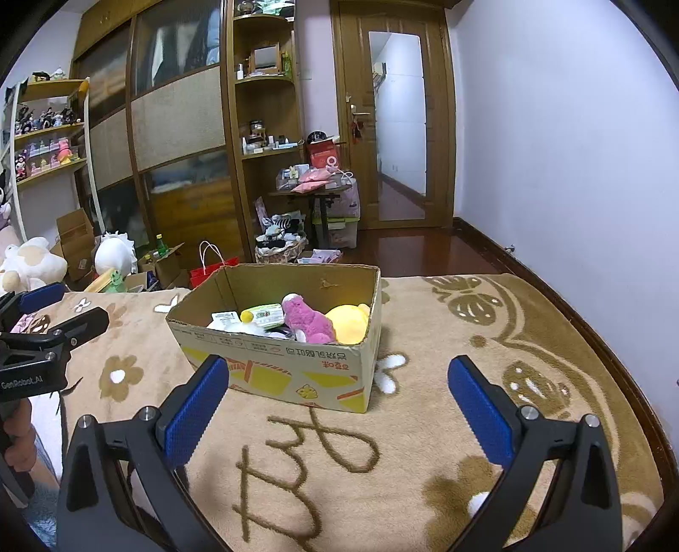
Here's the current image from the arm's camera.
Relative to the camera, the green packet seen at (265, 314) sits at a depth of 32.0 cm.
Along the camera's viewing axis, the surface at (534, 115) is 85.0 cm out.
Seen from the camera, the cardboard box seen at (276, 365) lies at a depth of 24.9 cm.
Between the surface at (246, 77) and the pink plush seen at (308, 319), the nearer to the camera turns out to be the pink plush seen at (308, 319).
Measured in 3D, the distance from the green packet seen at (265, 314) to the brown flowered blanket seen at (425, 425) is 22.9 cm.
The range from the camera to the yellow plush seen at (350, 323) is 31.6 cm.
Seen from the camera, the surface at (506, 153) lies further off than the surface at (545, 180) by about 27.0 cm.
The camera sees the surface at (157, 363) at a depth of 33.9 cm.
